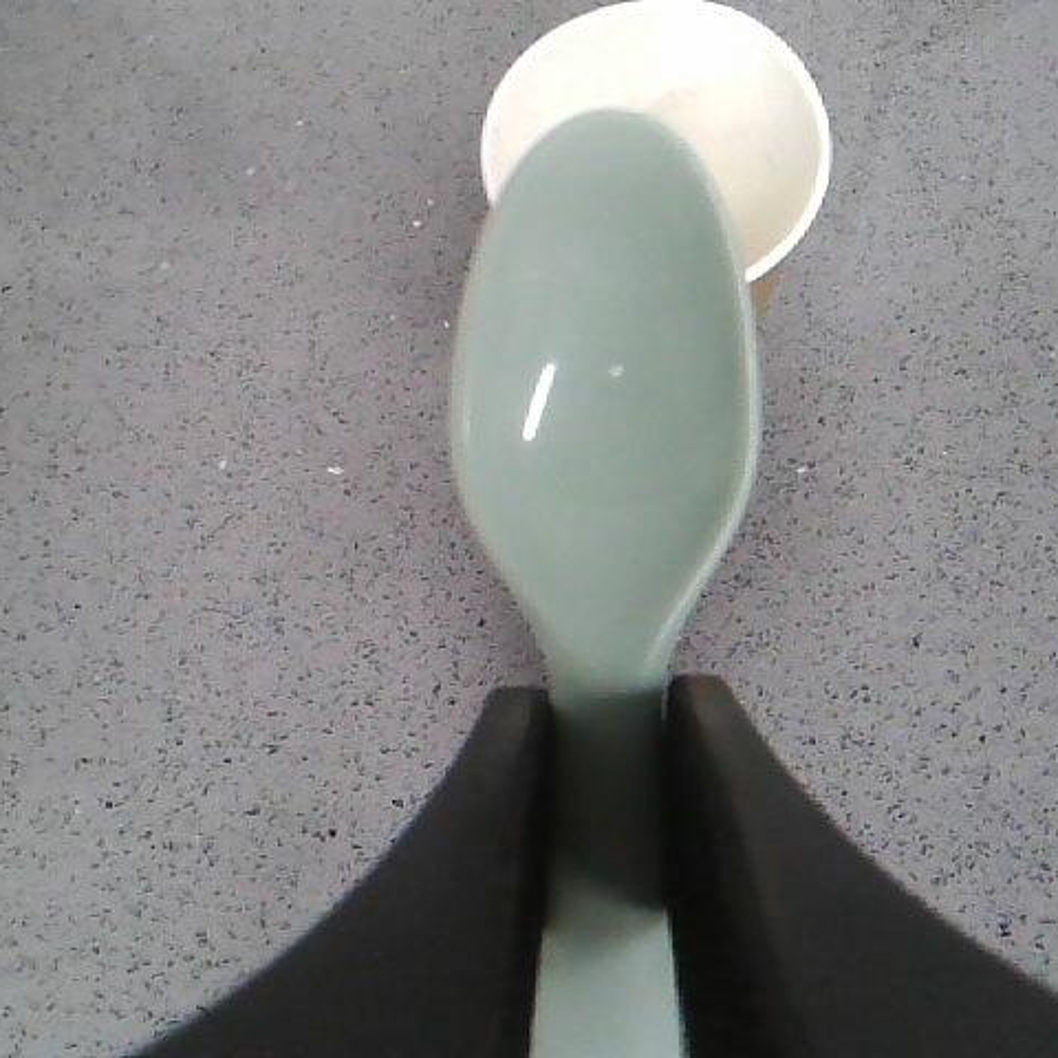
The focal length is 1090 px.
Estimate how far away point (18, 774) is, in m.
0.353
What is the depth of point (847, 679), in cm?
35.3
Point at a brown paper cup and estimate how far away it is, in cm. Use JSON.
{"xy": [770, 120], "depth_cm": 29.6}
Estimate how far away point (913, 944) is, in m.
0.070
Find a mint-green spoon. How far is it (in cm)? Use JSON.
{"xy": [602, 419], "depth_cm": 13.6}
